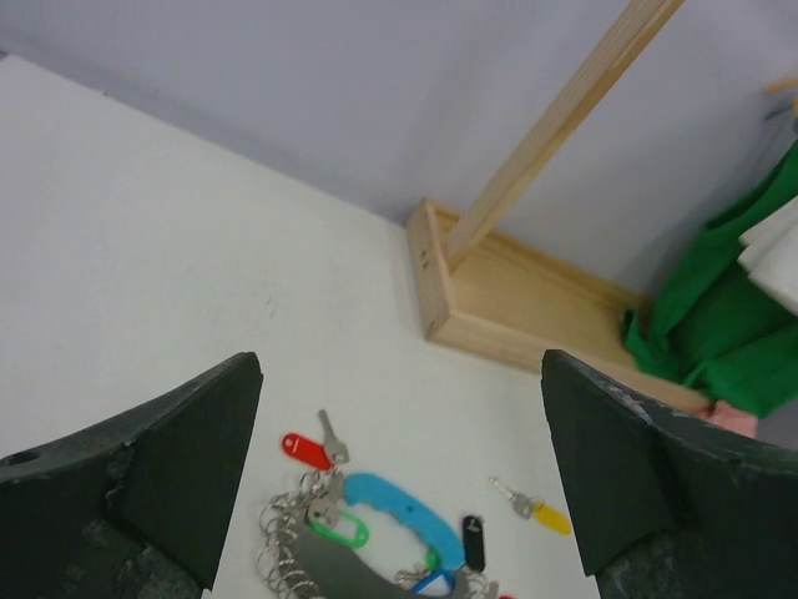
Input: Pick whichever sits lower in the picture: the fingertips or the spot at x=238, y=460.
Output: the spot at x=238, y=460
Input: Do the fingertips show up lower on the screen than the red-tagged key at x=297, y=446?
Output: no
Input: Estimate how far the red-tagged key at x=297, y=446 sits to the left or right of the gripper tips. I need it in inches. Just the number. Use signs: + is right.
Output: -3.4
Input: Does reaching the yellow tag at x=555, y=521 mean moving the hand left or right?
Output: right
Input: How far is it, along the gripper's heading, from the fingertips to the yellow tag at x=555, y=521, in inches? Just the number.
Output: 2.2
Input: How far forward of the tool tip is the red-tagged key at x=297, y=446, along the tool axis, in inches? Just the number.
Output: 3.1
